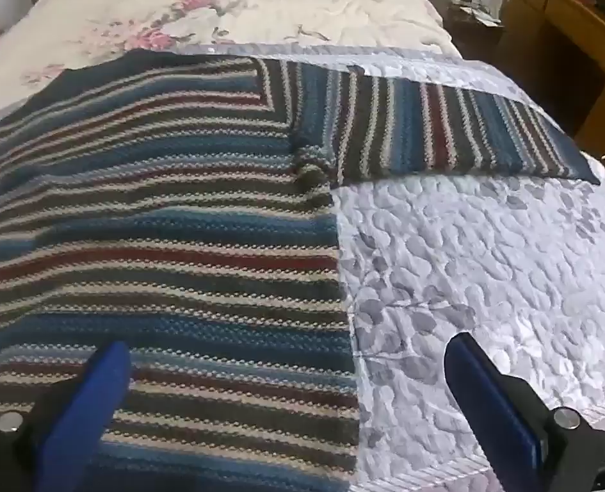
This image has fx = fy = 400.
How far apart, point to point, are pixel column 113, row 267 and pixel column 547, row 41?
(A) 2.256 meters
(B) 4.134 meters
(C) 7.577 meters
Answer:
(A) 2.256 meters
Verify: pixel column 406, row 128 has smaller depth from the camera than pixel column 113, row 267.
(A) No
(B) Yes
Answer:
(A) No
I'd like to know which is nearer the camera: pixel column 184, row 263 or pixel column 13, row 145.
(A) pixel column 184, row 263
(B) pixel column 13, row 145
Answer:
(A) pixel column 184, row 263
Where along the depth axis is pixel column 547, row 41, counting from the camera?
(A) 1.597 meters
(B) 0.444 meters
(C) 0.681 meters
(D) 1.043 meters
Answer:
(A) 1.597 meters
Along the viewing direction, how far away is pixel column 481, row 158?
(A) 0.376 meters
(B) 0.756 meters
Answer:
(A) 0.376 meters
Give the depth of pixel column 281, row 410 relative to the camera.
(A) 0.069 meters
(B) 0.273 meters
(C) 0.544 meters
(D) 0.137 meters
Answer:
(B) 0.273 meters
